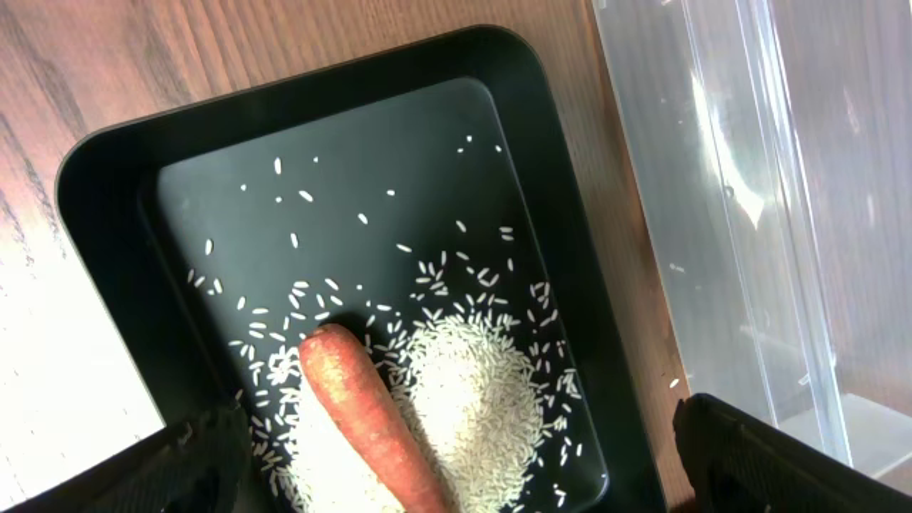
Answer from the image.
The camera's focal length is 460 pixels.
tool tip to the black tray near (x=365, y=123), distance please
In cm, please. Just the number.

15.8

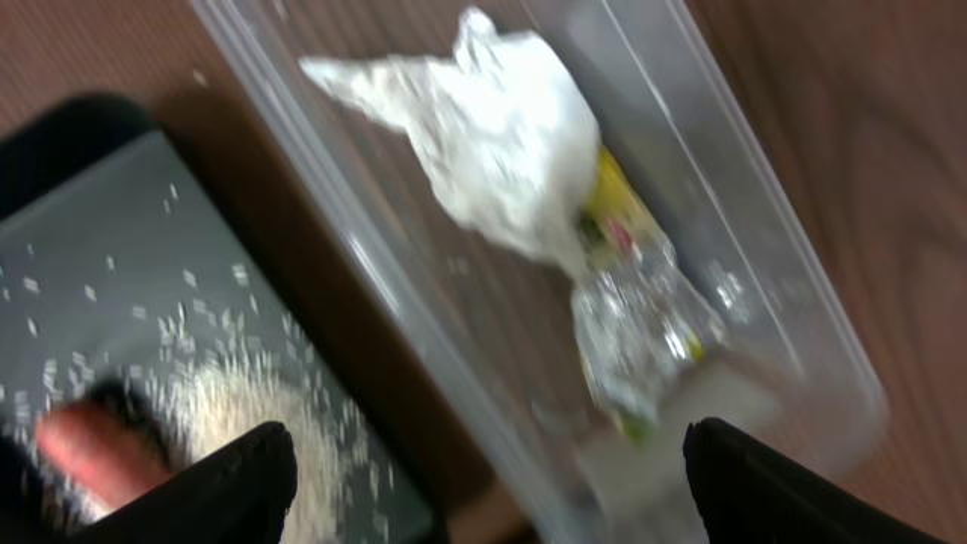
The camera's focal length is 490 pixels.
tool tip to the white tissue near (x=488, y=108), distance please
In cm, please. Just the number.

17.5

